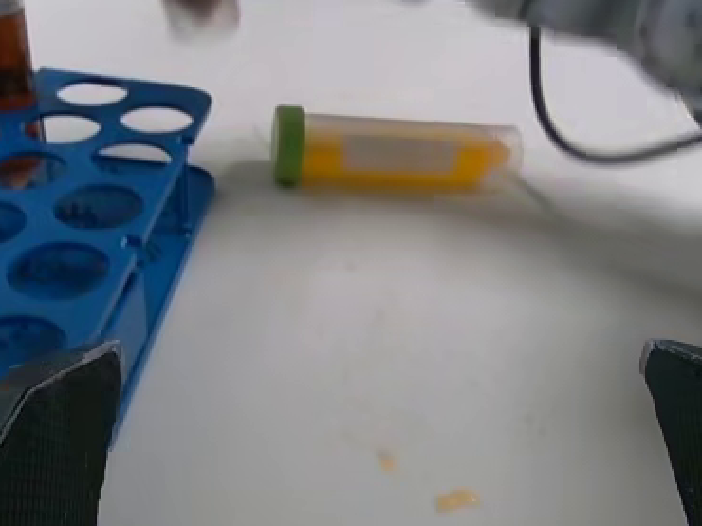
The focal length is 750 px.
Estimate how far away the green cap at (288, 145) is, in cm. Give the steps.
Real size ≈ 3.5 cm
Edges: (288, 107), (288, 185)
Apparent size = 185 - 107 = 78 px
Depth = focal length · real size / apparent size = 750 · 3.5 / 78 = 33.7 cm
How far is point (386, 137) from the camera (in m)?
0.345
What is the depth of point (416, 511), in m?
0.210
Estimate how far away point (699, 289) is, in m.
0.314
